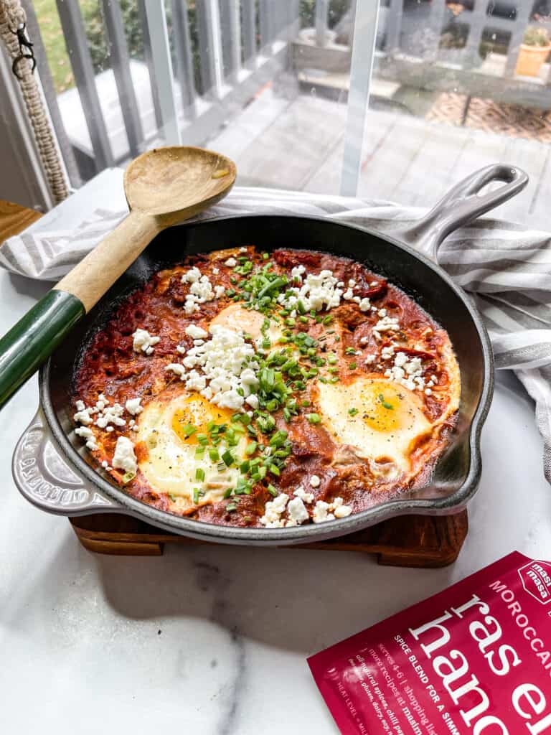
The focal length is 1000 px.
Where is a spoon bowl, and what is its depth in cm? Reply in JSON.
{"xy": [177, 179], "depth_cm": 69.5}
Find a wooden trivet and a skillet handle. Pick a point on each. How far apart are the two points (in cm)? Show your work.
Wooden trivet: at (371, 540), depth ~ 53.6 cm
Skillet handle: at (462, 207), depth ~ 64.9 cm
Difference across the image ~ 20.9 cm
Depth difference = 64.9 - 53.6 = 11.3 cm
Straight-line distance = sqrt(difference across the image**2 + depth difference**2) = sqrt(20.9**2 + 11.3**2) = 23.8 cm
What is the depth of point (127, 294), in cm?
65.7
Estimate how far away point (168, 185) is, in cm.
69.1
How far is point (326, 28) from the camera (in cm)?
87.5
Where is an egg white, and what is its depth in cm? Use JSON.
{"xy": [374, 418], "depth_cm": 58.0}
